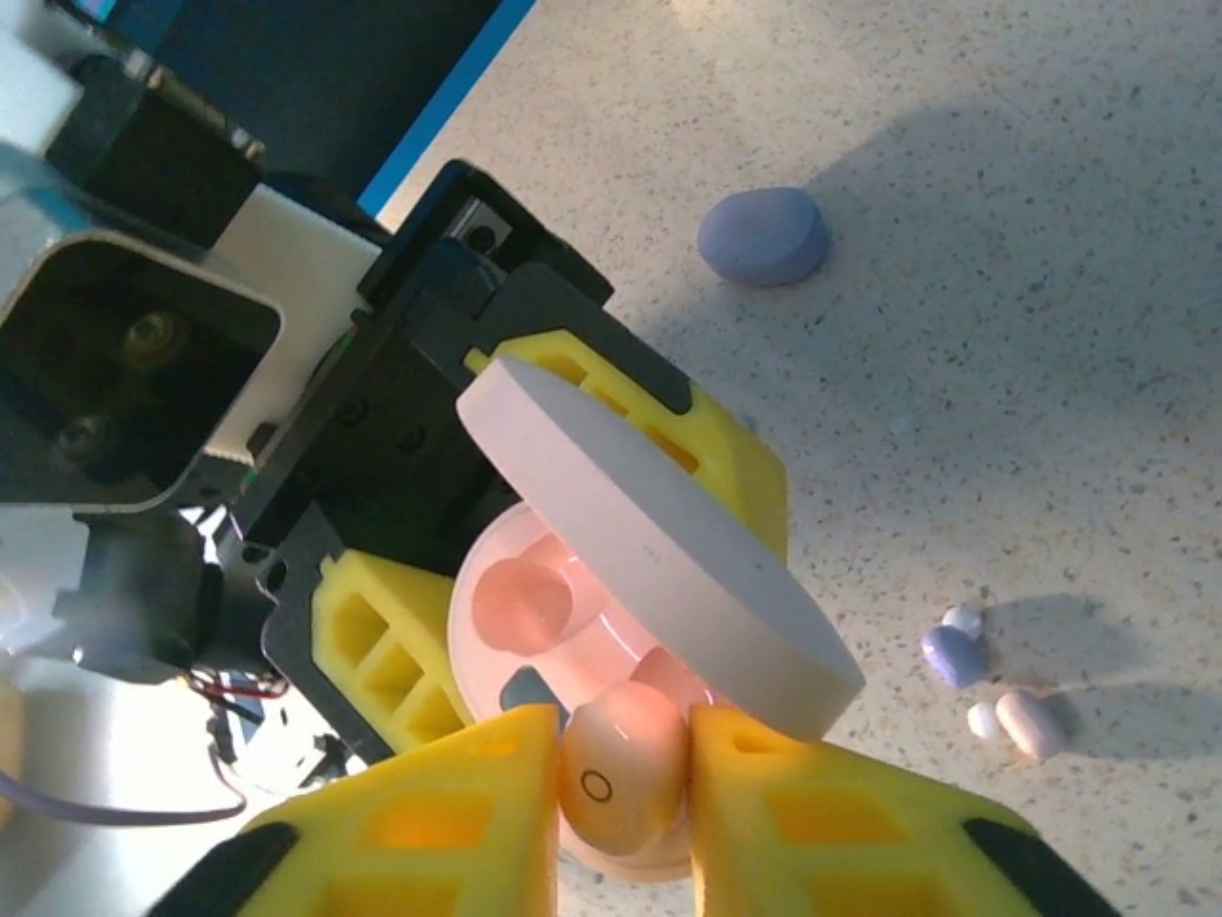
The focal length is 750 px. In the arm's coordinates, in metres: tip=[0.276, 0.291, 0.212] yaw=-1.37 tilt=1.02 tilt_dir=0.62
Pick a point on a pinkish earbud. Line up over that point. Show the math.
Pinkish earbud: pixel (625, 740)
Spot straight below the gripper: (624, 743)
Error right in the picture ≈ 0.006 m
Error up in the picture ≈ 0.000 m
Picture right, in the arm's axes = (cos(yaw), sin(yaw)) = (cos(-1.37), sin(-1.37)) = (0.199, -0.980)
Picture up, in the arm's axes = (-sin(yaw), cos(yaw)) = (0.980, 0.199)
Move = error right · picture right + error up · picture up = 0.006 · (0.199, -0.980) + 0.000 · (0.980, 0.199) = (0.001, -0.006) m
New position = tip + move = (0.276, 0.291) + (0.001, -0.006) = (0.277, 0.285) m
Distance to move = √(0.001² + (-0.006)²) = 0.006 m
Already lined up (within 0.02 m)? 0.006 < 0.02, so yes
